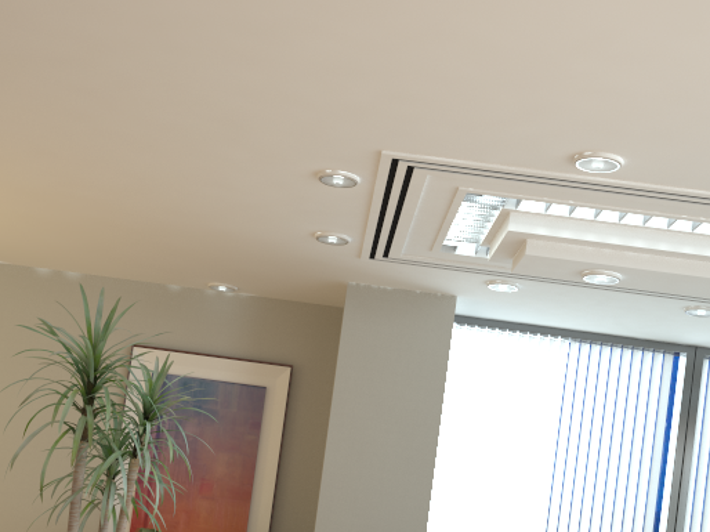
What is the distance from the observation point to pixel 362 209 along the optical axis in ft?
23.2

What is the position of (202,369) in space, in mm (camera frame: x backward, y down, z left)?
(-9640, 813, 1211)

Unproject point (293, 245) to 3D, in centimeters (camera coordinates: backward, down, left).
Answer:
(-807, -13, 40)

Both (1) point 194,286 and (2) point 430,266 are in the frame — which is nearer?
(2) point 430,266

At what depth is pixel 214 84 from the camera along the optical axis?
216 inches

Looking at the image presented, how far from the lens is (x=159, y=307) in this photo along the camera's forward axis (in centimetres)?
976

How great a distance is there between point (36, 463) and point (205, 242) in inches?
100

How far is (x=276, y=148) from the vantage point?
6.22 m

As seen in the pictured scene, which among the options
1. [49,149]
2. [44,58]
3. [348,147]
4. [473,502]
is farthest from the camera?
[473,502]

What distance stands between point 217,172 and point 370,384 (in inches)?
102

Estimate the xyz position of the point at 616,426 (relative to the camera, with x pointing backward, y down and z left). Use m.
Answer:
(-9.53, 1.24, -2.03)

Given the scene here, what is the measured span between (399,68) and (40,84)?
68.9 inches

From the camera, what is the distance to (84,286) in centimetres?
978

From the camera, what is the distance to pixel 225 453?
9482mm

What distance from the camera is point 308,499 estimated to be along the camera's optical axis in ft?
31.1

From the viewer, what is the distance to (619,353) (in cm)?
967

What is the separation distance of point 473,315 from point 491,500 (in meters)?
1.43

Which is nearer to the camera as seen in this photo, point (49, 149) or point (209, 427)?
point (49, 149)

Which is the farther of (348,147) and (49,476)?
(49,476)

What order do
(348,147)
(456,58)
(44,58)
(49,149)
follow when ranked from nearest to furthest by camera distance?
(456,58) → (44,58) → (348,147) → (49,149)

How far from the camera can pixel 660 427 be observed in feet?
31.3

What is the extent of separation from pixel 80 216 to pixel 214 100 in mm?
2644

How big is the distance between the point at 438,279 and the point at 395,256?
2.12 feet
